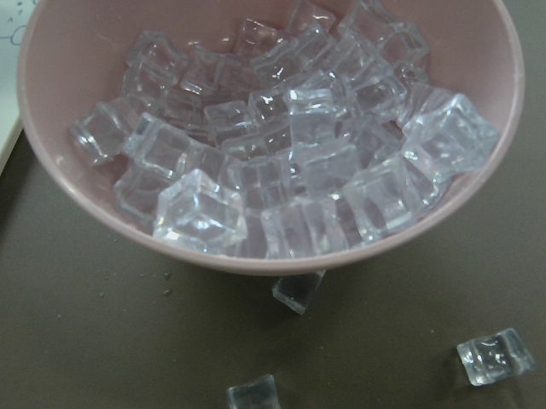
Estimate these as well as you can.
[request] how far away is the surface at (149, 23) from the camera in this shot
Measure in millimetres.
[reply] around 206 mm
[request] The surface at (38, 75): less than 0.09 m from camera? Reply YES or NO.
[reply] NO
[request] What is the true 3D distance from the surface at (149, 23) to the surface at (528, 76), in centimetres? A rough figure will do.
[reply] around 24 cm
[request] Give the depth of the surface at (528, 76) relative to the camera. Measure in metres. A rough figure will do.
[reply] around 0.27 m
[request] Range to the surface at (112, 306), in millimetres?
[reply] around 213 mm
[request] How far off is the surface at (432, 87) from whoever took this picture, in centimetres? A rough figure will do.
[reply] around 20 cm
